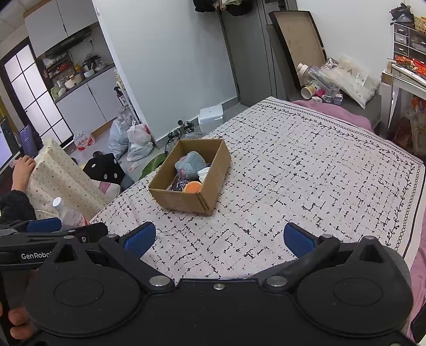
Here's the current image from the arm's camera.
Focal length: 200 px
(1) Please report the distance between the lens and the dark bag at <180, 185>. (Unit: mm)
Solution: Roughly 539mm from the viewpoint.
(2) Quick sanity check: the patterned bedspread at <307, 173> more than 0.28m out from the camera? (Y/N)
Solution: Y.
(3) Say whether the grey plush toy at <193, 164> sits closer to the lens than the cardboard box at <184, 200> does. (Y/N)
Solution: N.
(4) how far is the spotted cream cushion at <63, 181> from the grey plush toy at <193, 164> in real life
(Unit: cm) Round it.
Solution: roughly 54cm
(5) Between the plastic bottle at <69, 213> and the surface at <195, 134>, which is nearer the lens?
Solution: The plastic bottle at <69, 213>, I think.
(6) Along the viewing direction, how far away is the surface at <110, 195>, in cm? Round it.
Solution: Somewhere near 118cm.
